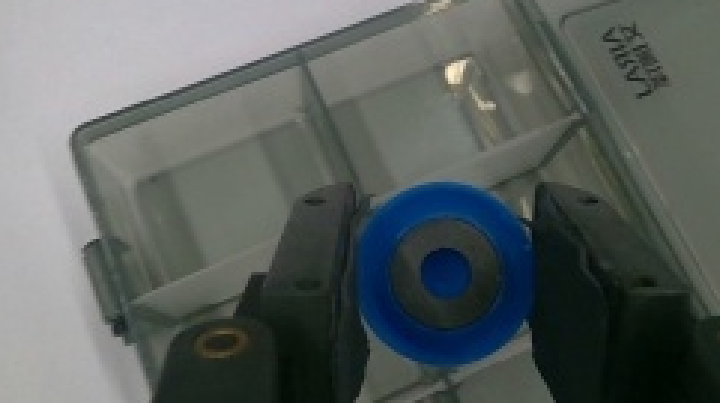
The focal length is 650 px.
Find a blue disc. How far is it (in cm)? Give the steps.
Pixel: (434, 201)
Endpoints: (445, 183), (445, 365)
Size in pixels = 365 - 183 = 182 px
Actual size ≈ 2.5 cm
Depth = focal length × actual size / size in pixels = 650 × 2.5 / 182 = 8.9 cm
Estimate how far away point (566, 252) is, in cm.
8.2
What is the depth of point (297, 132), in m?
0.214
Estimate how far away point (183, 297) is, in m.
0.170
